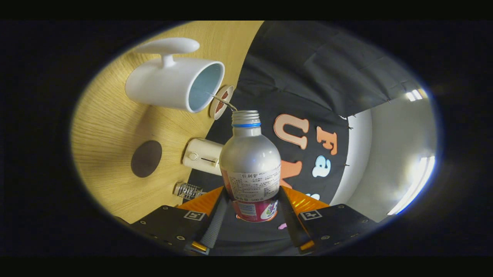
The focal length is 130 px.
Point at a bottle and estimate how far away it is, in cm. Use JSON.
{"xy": [250, 157], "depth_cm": 10.3}
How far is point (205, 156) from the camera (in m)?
0.46
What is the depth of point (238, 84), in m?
0.85
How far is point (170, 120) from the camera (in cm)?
26.8
